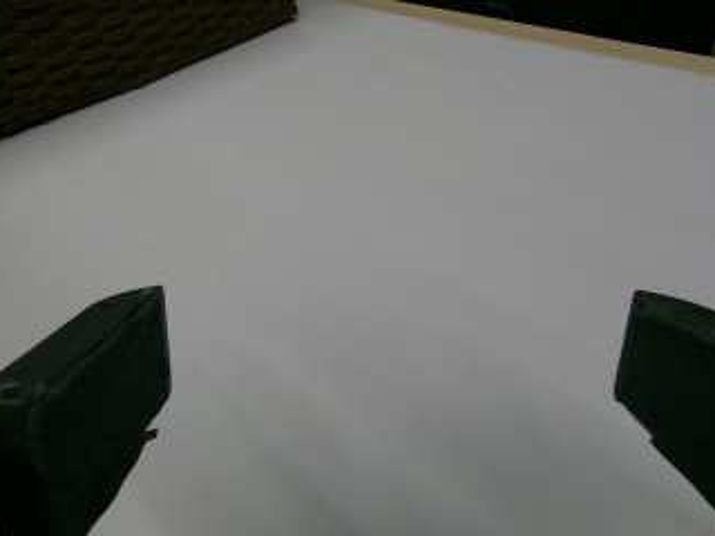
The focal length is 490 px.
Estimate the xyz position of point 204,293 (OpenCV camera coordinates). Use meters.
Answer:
(-0.072, 0.012, 0.225)

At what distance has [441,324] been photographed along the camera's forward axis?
0.207 meters

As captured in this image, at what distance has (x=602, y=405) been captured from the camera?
17.8cm

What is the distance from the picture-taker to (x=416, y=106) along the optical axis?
346 millimetres

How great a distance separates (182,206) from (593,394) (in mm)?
224

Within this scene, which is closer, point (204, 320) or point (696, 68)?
point (204, 320)

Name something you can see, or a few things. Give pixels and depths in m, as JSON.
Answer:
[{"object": "white tabletop", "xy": [374, 224], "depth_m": 0.255}]

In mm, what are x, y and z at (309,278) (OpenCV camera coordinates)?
(-23, 5, 229)

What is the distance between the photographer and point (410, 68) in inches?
15.46

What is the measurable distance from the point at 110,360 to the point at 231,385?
12.5 cm

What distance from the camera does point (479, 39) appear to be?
43.3 centimetres

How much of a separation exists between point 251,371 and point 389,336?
58 mm

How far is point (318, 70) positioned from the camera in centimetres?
39.9

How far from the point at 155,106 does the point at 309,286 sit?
0.786ft

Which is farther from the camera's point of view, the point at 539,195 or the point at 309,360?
the point at 539,195

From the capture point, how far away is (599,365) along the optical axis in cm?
19.1

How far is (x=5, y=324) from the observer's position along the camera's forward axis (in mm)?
217
